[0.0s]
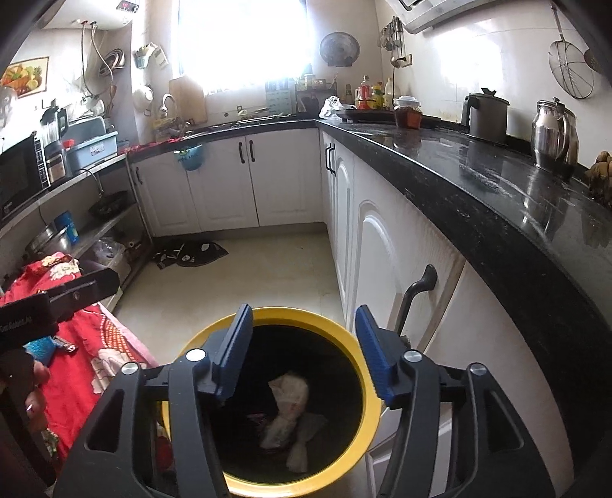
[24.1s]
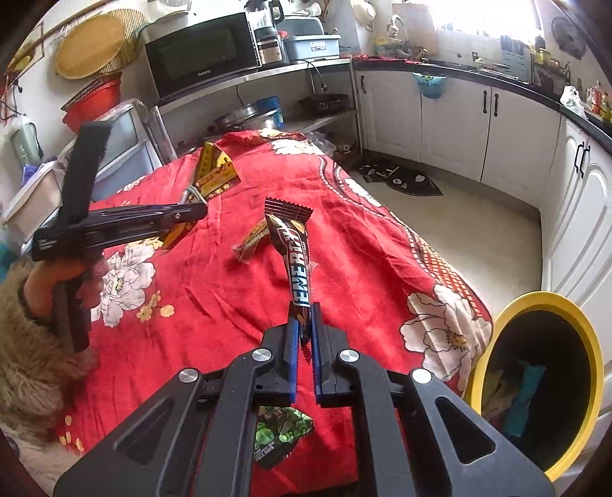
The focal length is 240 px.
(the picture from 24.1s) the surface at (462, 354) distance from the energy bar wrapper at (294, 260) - 15.9 cm
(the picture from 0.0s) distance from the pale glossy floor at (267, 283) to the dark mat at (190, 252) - 64.3 cm
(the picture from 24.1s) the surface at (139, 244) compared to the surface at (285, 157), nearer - the surface at (139, 244)
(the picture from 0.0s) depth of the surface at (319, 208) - 142.9 cm
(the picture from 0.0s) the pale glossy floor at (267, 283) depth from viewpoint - 118.2 cm
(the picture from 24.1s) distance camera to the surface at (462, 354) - 14.7 cm
